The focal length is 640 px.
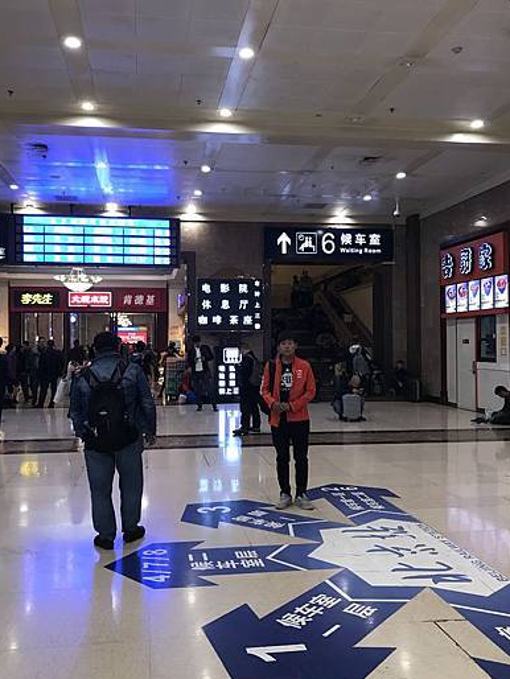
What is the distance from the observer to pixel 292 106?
8.29 metres

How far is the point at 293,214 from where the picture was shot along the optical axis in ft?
48.0

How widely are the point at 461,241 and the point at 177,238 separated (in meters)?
5.67

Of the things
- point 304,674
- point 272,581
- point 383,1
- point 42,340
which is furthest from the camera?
point 42,340

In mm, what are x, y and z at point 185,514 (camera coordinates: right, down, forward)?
(-523, 1318, 4854)

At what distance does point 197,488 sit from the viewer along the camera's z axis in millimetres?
5722

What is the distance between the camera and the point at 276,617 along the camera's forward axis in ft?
10.0

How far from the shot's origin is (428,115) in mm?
8670

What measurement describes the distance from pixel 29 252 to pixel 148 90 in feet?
18.6

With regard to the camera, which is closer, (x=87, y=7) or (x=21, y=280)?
(x=87, y=7)

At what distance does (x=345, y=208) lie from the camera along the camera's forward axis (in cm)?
1419

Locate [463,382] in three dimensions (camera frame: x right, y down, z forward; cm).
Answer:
(418, 86, 1306)

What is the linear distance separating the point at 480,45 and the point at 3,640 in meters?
6.80

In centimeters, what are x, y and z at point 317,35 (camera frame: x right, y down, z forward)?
(63, -305, 644)

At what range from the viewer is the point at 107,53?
673 centimetres

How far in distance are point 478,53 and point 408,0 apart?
4.80ft

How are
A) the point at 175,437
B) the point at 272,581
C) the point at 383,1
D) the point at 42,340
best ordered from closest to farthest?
the point at 272,581
the point at 383,1
the point at 175,437
the point at 42,340

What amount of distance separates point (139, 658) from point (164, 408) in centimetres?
1016

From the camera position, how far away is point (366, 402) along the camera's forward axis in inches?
566

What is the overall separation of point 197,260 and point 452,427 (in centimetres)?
685

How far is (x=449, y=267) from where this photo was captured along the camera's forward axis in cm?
1333

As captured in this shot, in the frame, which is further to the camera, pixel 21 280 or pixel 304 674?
pixel 21 280

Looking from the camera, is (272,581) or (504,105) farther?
(504,105)
